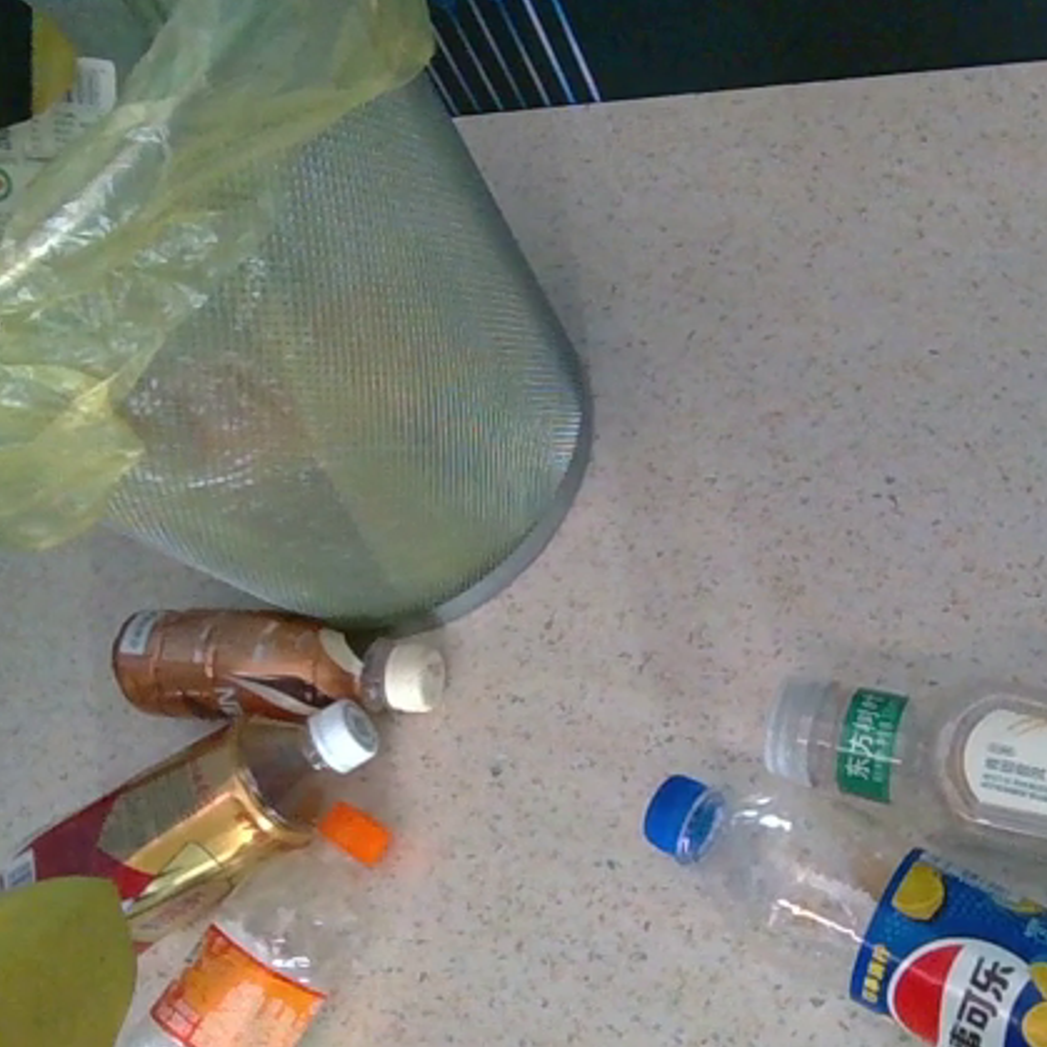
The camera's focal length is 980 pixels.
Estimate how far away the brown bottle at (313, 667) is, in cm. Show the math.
Real size ≈ 16.5 cm
Edges: (113, 661), (442, 671)
Size in pixels = √((442 − 113)² + (671 − 661)²) = 329 px
Depth = focal length × real size / size in pixels = 980 × 16.5 / 329 = 49.1 cm
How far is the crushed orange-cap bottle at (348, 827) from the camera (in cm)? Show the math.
Real size ≈ 3.1 cm
Edges: (328, 814), (386, 852)
Size in pixels = √((386 − 328)² + (852 − 814)²) = 69 px
Depth = focal length × real size / size in pixels = 980 × 3.1 / 69 = 44.0 cm
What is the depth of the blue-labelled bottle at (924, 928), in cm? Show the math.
Real size ≈ 5.2 cm
Edges: (879, 1012), (957, 870)
Size in pixels = √((957 − 879)² + (1012 − 870)²) = 162 px
Depth = focal length × real size / size in pixels = 980 × 5.2 / 162 = 31.5 cm
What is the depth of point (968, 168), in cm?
49.2
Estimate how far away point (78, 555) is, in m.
0.63
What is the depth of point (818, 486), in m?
0.45
